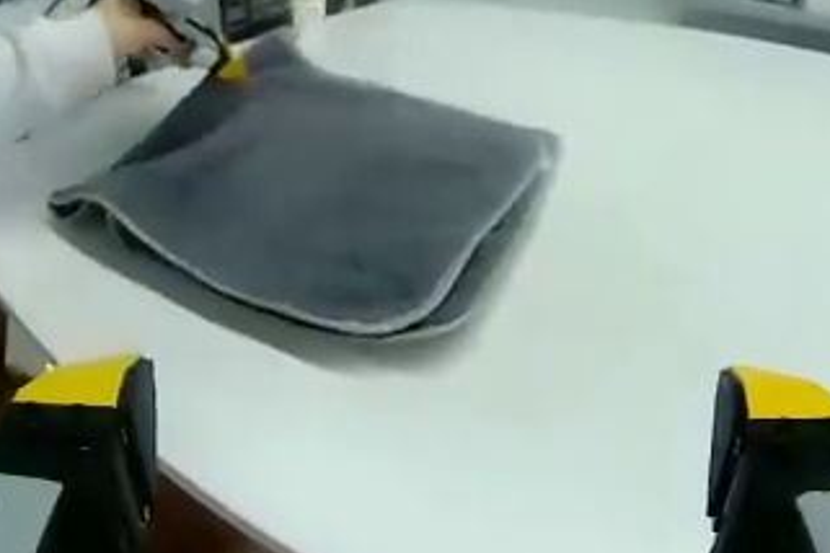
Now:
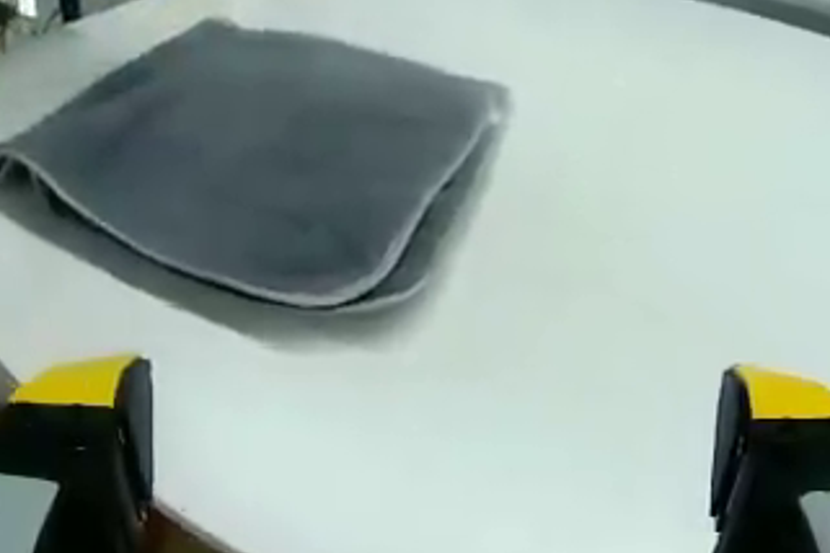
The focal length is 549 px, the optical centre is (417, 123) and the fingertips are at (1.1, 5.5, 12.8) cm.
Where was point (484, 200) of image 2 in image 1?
[532, 242]
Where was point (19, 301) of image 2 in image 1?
[89, 327]
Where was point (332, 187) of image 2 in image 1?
[385, 228]
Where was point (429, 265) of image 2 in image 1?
[476, 299]
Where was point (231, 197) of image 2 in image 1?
[290, 237]
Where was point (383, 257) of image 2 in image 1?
[433, 290]
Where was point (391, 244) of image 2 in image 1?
[441, 279]
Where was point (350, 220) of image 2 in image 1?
[402, 259]
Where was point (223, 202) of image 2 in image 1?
[283, 241]
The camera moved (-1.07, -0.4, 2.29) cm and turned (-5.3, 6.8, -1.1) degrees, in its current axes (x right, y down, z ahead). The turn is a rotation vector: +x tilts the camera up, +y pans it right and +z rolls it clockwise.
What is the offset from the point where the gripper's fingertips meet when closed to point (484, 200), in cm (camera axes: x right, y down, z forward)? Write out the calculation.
Match in image 1: (532, 242)
Lens distortion: too large to triangulate
Depth ≈ 35.5 cm
Right of the camera = (x - centre x) × depth / focal length = (484 - 417) × 35.5 / 549 = 4.3 cm
Down from the camera = (y - centre y) × depth / focal length = (200 - 123) × 35.5 / 549 = 5.0 cm
Offset = (right, down, depth) - fingertips = (4.3, 5.0, 35.5) - (1.1, 5.5, 12.8) = (3.2, -0.5, 22.7) cm
Between the fingers? no
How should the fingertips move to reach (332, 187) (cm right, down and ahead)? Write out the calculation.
Match in image 1: (385, 228)
Lens distortion: too large to triangulate
Depth ≈ 33.6 cm
Right of the camera = (x - centre x) × depth / focal length = (332 - 417) × 33.6 / 549 = -5.2 cm
Down from the camera = (y - centre y) × depth / focal length = (187 - 123) × 33.6 / 549 = 3.9 cm
Offset = (right, down, depth) - fingertips = (-5.2, 3.9, 33.6) - (1.1, 5.5, 12.8) = (-6.3, -1.6, 20.8) cm
Between the fingers? no
